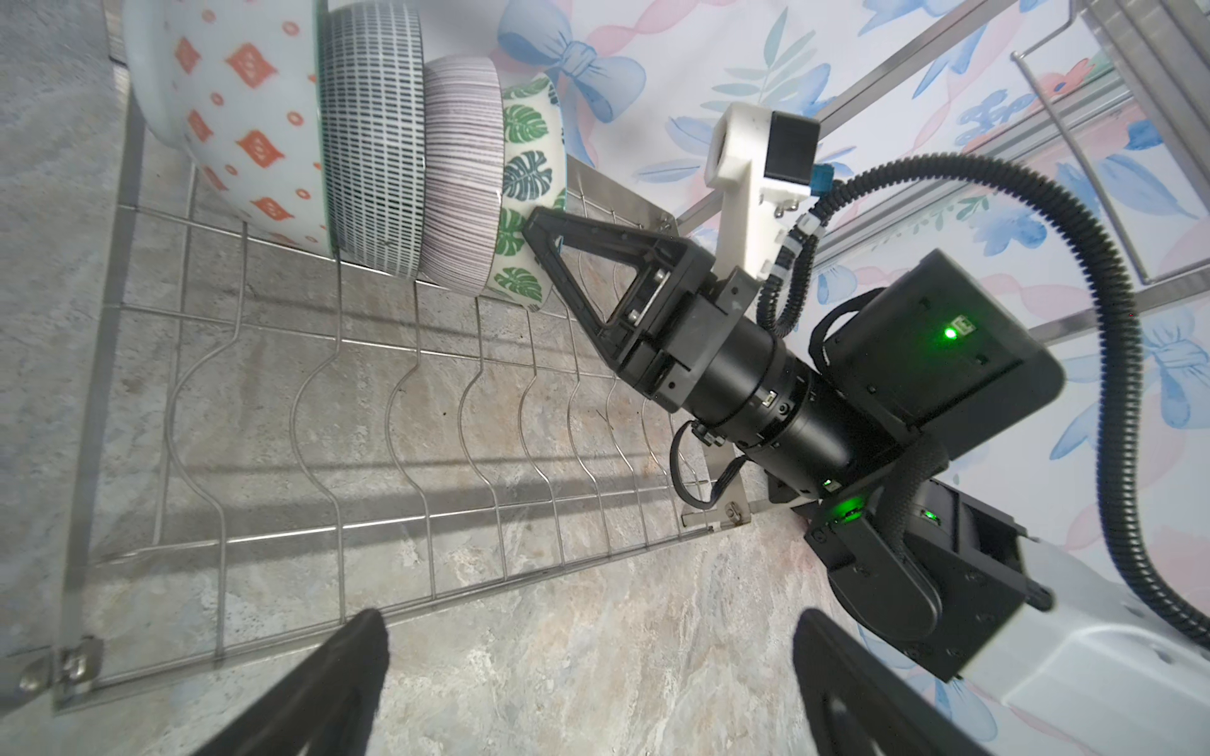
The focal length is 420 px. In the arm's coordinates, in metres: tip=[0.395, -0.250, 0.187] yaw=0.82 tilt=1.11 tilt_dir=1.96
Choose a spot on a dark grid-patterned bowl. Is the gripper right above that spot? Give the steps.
Dark grid-patterned bowl: at (374, 131)
Where the gripper would land: (364, 632)
Offset right in the image ≈ -0.067 m (measured parallel to the ground, though from here the point appears right of the landing spot)
Offset up in the image ≈ 0.159 m
Image right, in the arm's axes = (cos(yaw), sin(yaw)) = (cos(0.82), sin(0.82)) = (0.682, 0.731)
Image up, in the arm's axes = (-sin(yaw), cos(yaw)) = (-0.731, 0.682)
Move = offset right × image right + offset up × image up = -0.067 × (0.682, 0.731) + 0.159 × (-0.731, 0.682) = (-0.162, 0.059) m
New position = tip + move = (0.395, -0.250) + (-0.162, 0.059) = (0.233, -0.191) m
Distance to move = √((-0.162)² + 0.059²) = 0.172 m
Lined up (within 0.02 m)? 0.172 ≥ 0.02, so no
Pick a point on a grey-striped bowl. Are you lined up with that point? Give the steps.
Grey-striped bowl: at (459, 164)
Where the gripper would land: (364, 632)
Offset right in the image ≈ -0.034 m (measured parallel to the ground, though from here the point appears right of the landing spot)
Offset up in the image ≈ 0.170 m
Image right, in the arm's axes = (cos(yaw), sin(yaw)) = (cos(0.82), sin(0.82)) = (0.682, 0.731)
Image up, in the arm's axes = (-sin(yaw), cos(yaw)) = (-0.731, 0.682)
Move = offset right × image right + offset up × image up = -0.034 × (0.682, 0.731) + 0.170 × (-0.731, 0.682) = (-0.147, 0.091) m
New position = tip + move = (0.395, -0.250) + (-0.147, 0.091) = (0.248, -0.159) m
Distance to move = √((-0.147)² + 0.091²) = 0.173 m
Lined up (within 0.02 m)? 0.173 ≥ 0.02, so no
